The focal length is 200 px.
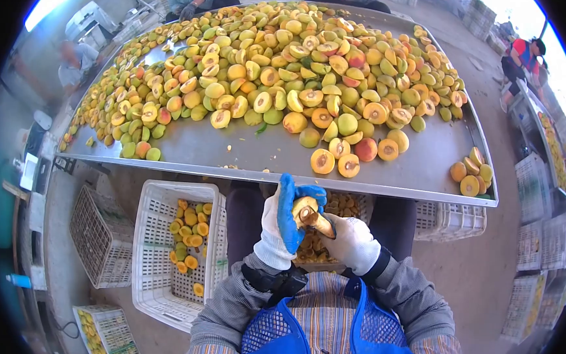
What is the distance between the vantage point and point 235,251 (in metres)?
0.450

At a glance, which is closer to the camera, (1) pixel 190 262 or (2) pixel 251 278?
(2) pixel 251 278

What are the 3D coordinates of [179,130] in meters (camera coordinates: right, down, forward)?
(-0.343, -0.157, 0.590)

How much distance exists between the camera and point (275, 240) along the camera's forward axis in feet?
0.886

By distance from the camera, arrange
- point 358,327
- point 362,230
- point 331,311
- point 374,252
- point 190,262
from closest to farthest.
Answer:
point 358,327 < point 331,311 < point 374,252 < point 362,230 < point 190,262

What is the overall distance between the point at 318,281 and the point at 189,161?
46.0 centimetres

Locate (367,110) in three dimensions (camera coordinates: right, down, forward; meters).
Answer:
(0.223, -0.179, 0.478)

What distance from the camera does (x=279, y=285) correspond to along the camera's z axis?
0.943 ft

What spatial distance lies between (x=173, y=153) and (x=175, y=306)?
24.48 inches

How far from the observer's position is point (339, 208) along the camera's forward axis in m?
0.672

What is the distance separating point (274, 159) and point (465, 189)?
576 mm

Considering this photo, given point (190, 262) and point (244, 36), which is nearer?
point (244, 36)

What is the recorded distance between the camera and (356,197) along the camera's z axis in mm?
701

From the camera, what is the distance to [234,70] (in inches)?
21.63

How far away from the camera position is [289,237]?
27.9 centimetres

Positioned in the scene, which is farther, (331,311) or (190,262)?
(190,262)

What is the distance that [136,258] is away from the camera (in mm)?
565

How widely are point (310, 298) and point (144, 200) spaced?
708 millimetres

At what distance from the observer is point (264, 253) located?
278mm

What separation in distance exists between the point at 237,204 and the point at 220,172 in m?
0.086

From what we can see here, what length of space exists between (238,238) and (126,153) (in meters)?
0.489

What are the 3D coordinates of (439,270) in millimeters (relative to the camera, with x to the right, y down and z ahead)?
(807, 477, 706)

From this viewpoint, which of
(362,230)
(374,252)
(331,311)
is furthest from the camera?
(362,230)
